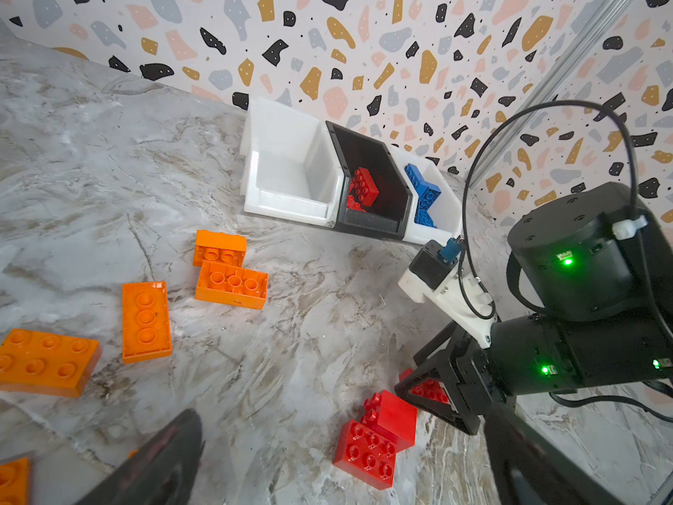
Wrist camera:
Operator: If someone said the blue lego located at column 429, row 191 is farther from the camera than the red lego located at column 366, row 452, would they be right or wrong?
Robot: Right
Operator: First claim: the blue lego located at column 429, row 191 is closer to the camera than the red lego located at column 366, row 452. Second claim: the red lego located at column 366, row 452 is closer to the camera than the blue lego located at column 429, row 191. Which should be rejected, the second claim or the first claim?
Robot: The first claim
